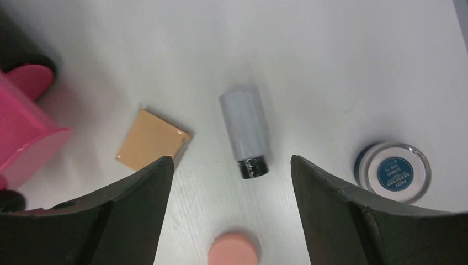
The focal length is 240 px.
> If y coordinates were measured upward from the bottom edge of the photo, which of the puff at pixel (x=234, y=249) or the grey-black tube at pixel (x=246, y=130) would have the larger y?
The grey-black tube.
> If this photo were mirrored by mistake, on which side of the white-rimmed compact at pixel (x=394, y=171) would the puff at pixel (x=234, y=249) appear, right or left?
Right.
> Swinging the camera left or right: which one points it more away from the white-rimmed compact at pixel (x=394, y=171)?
Left.
